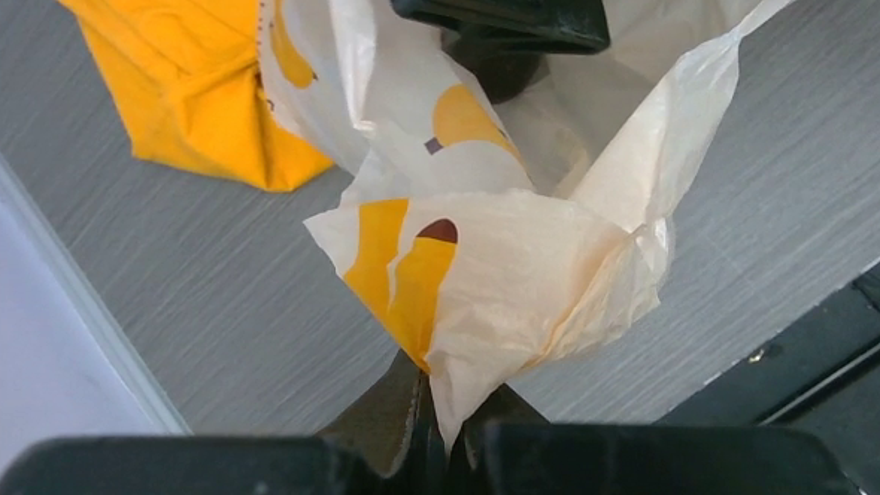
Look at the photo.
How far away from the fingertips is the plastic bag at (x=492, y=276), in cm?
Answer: The plastic bag at (x=492, y=276) is 4.9cm away.
